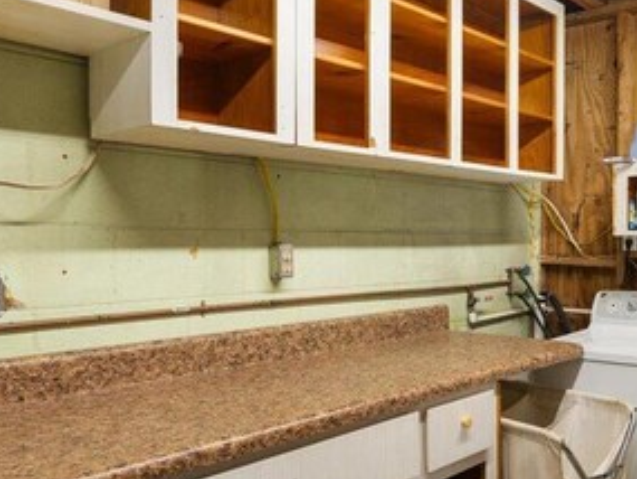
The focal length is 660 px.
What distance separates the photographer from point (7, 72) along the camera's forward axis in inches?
66.4

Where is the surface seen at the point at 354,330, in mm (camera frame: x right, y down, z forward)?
(139, 322, 2339)

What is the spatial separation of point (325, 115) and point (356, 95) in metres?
0.13

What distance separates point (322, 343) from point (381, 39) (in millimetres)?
1013

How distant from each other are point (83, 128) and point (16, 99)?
17 centimetres

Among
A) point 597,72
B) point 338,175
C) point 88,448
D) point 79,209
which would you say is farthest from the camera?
point 597,72

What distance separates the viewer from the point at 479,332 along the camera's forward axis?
2.80 meters

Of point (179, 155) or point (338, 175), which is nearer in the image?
point (179, 155)

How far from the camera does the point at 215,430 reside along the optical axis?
1.36m

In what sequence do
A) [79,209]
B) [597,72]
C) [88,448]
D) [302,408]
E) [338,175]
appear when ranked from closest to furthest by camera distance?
1. [88,448]
2. [302,408]
3. [79,209]
4. [338,175]
5. [597,72]

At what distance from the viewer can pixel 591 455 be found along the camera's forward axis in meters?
2.14

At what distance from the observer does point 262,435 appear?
4.41 ft

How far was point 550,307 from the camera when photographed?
3166mm

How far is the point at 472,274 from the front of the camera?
9.73ft

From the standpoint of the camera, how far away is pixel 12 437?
136cm

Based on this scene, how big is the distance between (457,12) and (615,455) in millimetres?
1601

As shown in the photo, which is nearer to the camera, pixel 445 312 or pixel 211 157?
pixel 211 157

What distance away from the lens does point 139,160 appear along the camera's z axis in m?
1.91

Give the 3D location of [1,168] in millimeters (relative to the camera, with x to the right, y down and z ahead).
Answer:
(-730, -165, 1674)

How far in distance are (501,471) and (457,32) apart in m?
1.52

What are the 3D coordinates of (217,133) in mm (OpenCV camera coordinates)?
(-240, -266, 1706)

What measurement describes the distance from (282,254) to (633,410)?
1.25 metres

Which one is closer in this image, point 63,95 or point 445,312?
point 63,95
